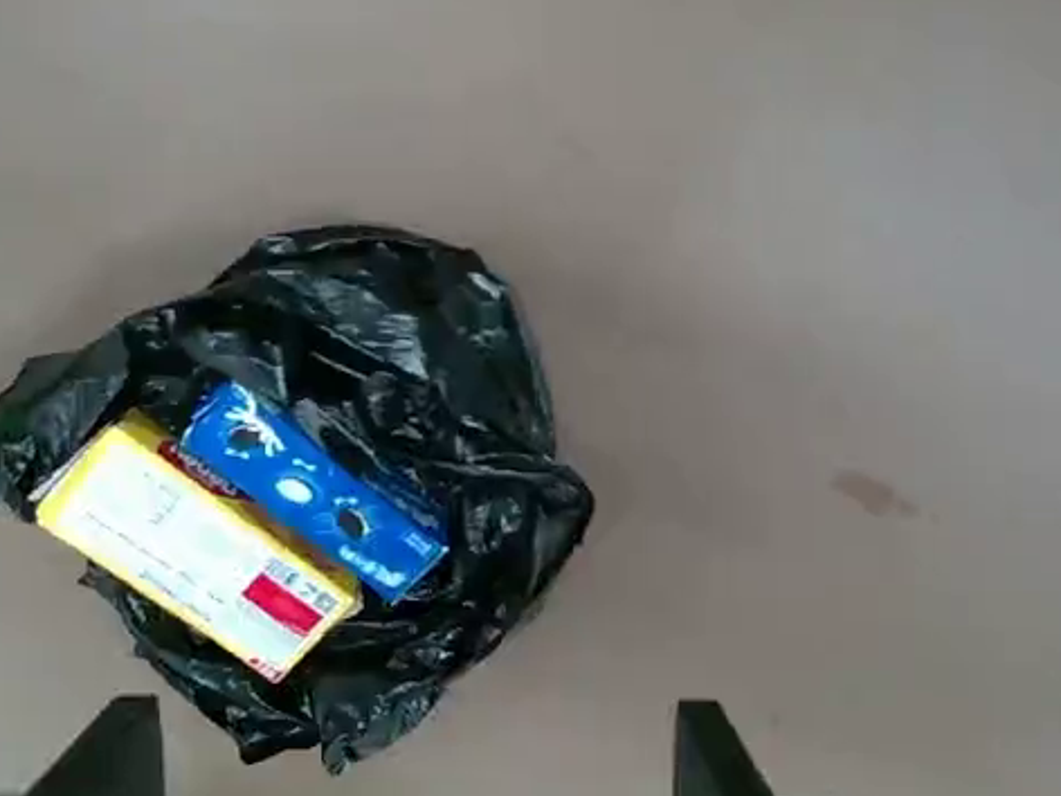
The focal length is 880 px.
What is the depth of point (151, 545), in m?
0.584
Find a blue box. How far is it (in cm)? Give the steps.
Location: (367, 529)
Edge pixels: (203, 407), (428, 568)
Size in pixels = √((428 - 203)² + (568 - 407)²) = 277 px
True size ≈ 17.6 cm
Depth = focal length · true size / size in pixels = 880 · 17.6 / 277 = 55.9 cm
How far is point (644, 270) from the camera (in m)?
0.577
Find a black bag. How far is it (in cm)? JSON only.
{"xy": [383, 333], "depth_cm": 48.2}
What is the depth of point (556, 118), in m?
0.540
